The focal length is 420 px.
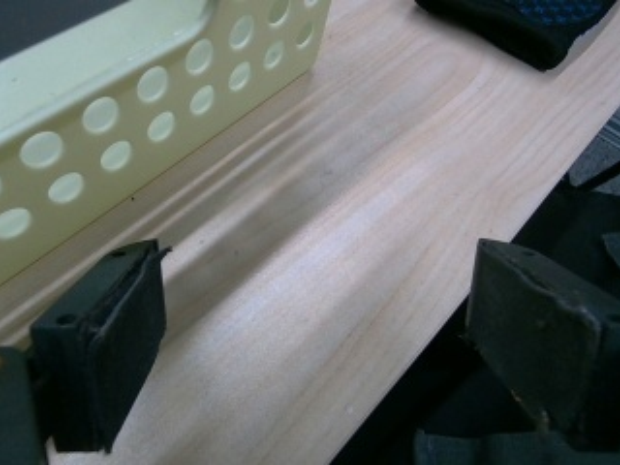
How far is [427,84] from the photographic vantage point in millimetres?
172

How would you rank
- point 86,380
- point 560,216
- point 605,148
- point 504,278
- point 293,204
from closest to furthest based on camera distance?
1. point 86,380
2. point 504,278
3. point 293,204
4. point 560,216
5. point 605,148

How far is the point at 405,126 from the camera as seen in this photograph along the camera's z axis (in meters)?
0.159

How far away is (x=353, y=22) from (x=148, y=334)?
0.160 m

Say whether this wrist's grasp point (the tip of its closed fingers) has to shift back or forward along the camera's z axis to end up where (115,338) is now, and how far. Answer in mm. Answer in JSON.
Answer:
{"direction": "back", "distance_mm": 48}

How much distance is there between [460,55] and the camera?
0.601 ft

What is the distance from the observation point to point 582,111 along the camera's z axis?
0.580ft

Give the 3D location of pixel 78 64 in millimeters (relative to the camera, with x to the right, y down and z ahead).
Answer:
(-86, -63, 151)

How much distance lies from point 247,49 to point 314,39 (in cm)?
3.7

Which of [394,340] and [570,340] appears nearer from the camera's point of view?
[570,340]

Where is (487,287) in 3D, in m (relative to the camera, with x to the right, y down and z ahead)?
(0.036, 0.011, 0.089)

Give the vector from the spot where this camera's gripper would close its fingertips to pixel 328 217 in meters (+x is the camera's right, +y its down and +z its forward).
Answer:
(0.004, -0.012, 0.022)

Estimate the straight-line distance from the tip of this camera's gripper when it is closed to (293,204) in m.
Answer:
0.029

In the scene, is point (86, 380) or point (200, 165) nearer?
point (86, 380)

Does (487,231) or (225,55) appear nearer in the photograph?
(225,55)

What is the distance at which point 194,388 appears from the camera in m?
0.106

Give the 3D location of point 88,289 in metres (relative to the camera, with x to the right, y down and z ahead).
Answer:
(-0.038, 0.010, 0.069)

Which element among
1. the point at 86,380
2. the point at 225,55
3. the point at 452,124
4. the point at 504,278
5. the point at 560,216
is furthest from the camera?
the point at 560,216

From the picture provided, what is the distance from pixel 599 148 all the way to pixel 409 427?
131.0 cm

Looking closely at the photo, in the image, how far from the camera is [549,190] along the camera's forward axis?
0.154 meters

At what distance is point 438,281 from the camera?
0.429 ft

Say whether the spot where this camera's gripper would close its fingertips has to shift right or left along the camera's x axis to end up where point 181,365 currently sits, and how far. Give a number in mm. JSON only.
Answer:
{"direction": "left", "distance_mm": 36}

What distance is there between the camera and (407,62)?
17.6 cm

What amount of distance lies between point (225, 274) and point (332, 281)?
1.24 inches

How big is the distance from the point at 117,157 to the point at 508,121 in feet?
0.470

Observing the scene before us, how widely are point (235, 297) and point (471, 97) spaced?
124 millimetres

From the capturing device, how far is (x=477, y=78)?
0.582 feet
